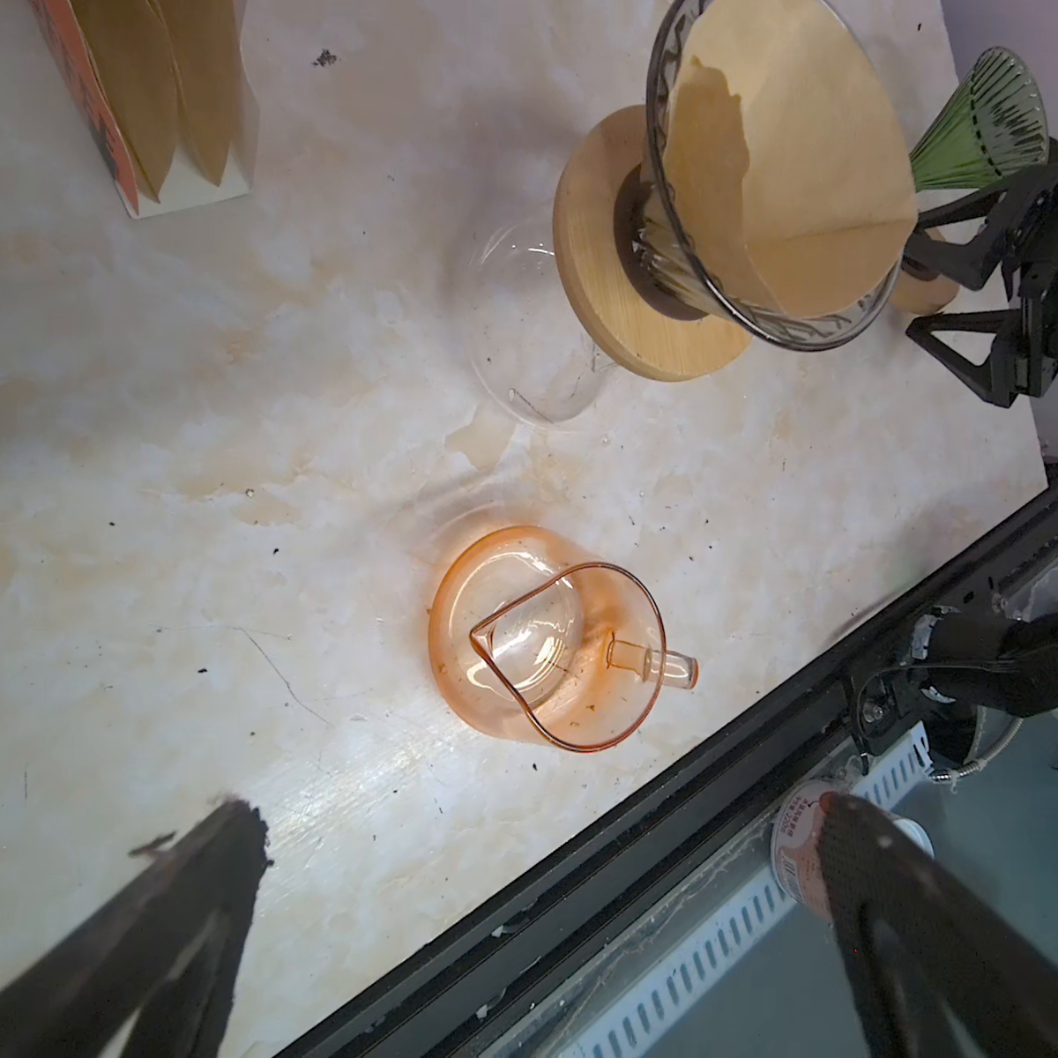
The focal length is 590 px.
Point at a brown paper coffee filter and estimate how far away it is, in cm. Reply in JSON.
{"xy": [113, 46], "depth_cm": 20.6}
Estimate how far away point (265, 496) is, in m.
0.277
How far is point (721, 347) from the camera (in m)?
0.242
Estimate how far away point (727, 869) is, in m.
0.384
